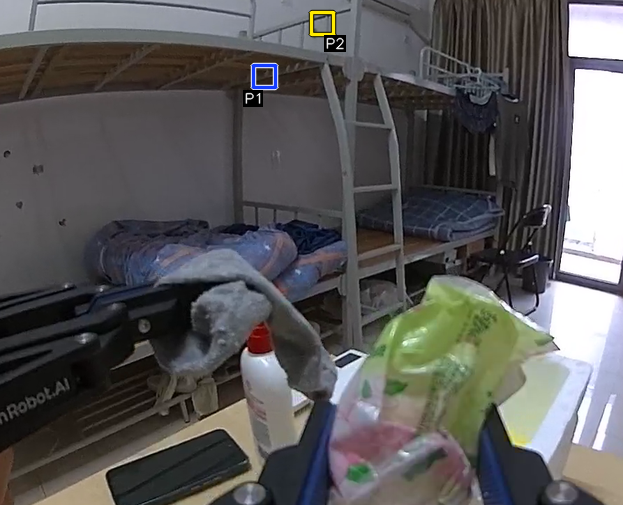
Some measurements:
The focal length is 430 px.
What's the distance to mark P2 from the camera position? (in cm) 295
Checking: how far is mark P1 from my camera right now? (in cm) 216
